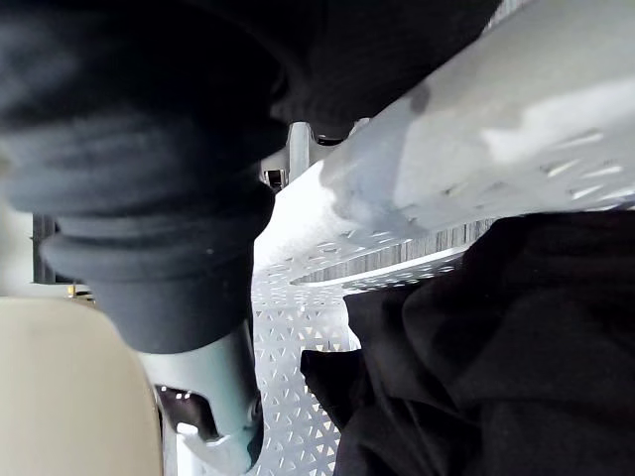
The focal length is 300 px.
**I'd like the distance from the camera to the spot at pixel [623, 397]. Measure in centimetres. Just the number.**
6.5

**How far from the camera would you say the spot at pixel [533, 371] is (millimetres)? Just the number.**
82

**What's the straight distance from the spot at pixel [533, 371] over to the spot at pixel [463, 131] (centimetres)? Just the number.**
7.0

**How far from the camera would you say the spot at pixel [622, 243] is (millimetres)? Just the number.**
72

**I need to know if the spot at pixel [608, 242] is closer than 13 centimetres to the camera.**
yes

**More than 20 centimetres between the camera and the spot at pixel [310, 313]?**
yes

